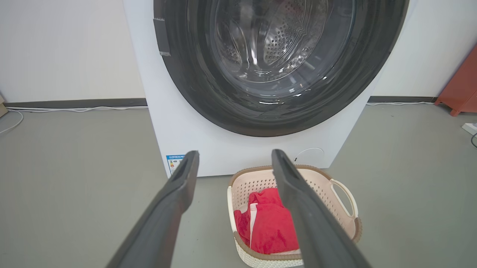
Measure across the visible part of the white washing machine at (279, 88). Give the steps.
Real span ≈ 58.7 cm
Edge pixels: (144, 88), (373, 88)
Span in the image = 373 − 144 = 229 px
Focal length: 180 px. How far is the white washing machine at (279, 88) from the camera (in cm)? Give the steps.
Distance = focal length × real span ÷ span in the image = 180 × 58.7 ÷ 229 = 46.1 cm
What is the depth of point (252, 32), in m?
0.407
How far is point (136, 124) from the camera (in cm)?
86.0
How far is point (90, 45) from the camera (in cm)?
81.6
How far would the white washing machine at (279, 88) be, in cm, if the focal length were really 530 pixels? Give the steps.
Distance = focal length × real span ÷ span in the image = 530 × 58.7 ÷ 229 = 135.9 cm
